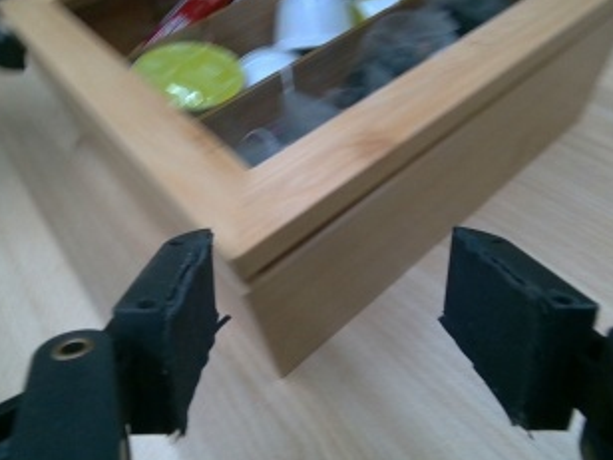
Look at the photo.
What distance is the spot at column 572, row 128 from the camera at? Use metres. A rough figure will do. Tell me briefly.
The estimated depth of the spot at column 572, row 128 from the camera is 0.25 metres.
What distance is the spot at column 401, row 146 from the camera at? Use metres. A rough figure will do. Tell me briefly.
The estimated depth of the spot at column 401, row 146 from the camera is 0.13 metres.
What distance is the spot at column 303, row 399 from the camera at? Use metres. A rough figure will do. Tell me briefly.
The estimated depth of the spot at column 303, row 399 from the camera is 0.18 metres.
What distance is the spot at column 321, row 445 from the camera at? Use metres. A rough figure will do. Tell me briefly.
The estimated depth of the spot at column 321, row 445 from the camera is 0.17 metres.
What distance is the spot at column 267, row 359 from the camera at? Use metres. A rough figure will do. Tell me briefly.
The estimated depth of the spot at column 267, row 359 from the camera is 0.17 metres.
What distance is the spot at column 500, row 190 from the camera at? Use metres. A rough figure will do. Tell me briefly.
The estimated depth of the spot at column 500, row 190 from the camera is 0.23 metres.
